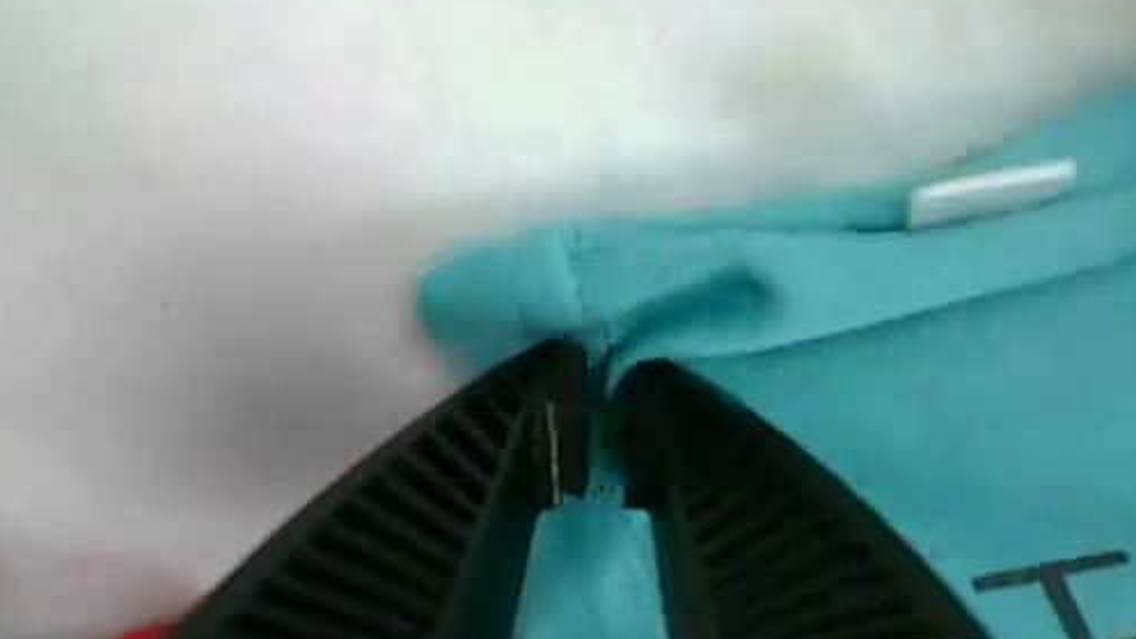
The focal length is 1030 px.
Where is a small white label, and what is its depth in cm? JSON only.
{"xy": [1015, 188], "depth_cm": 12.3}
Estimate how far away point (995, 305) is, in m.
0.13
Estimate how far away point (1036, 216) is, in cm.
12.4
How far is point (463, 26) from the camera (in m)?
0.12
